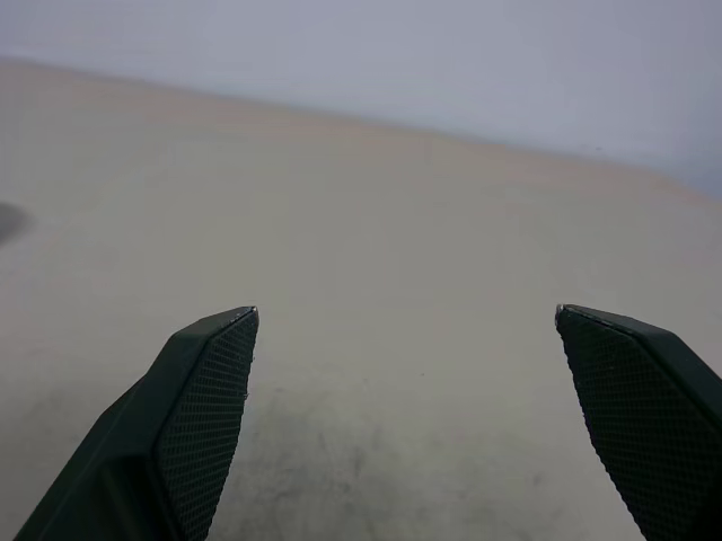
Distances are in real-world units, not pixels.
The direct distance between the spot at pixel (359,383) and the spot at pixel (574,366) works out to 11.9 cm.
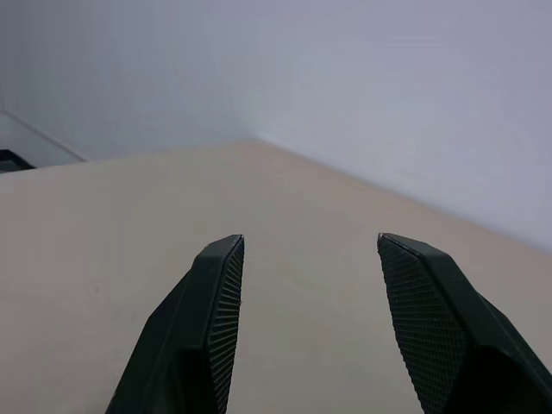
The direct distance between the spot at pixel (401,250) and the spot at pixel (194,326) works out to 5.3 cm.
